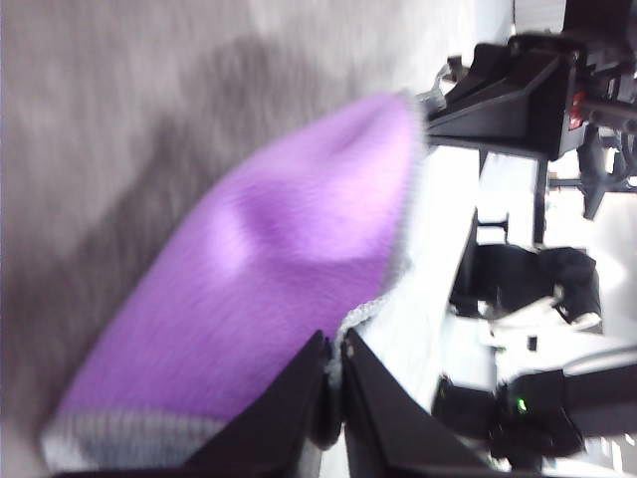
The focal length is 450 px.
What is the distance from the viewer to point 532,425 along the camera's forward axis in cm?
48.7

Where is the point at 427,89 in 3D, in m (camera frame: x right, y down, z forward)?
(0.089, -0.139, 0.421)

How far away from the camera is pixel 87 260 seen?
116 mm

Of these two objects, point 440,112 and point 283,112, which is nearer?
point 283,112

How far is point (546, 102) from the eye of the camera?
0.796 feet

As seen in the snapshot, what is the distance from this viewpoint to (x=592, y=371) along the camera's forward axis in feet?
1.515

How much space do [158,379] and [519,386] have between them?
491 mm

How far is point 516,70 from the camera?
24.7 cm

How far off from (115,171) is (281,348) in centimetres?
6.7

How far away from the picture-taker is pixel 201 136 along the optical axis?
0.500ft

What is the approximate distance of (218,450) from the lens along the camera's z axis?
0.071 metres

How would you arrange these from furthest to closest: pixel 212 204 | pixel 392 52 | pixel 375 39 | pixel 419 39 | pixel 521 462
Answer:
pixel 521 462 > pixel 419 39 > pixel 392 52 > pixel 375 39 > pixel 212 204

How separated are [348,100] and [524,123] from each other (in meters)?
0.098

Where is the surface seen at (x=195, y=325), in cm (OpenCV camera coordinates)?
(-3.7, 2.4, 12.4)

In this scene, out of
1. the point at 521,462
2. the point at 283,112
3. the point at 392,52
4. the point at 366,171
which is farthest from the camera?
the point at 521,462

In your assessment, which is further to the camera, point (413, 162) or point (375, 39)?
point (375, 39)

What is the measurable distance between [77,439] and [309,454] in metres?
0.056

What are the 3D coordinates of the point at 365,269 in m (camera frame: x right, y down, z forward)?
(0.012, 0.011, 0.155)

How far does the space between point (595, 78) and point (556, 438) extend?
0.381 m

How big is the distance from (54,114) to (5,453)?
0.255 ft

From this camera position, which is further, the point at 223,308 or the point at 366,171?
the point at 366,171

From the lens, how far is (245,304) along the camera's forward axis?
0.133 meters

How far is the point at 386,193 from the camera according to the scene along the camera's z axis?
172mm
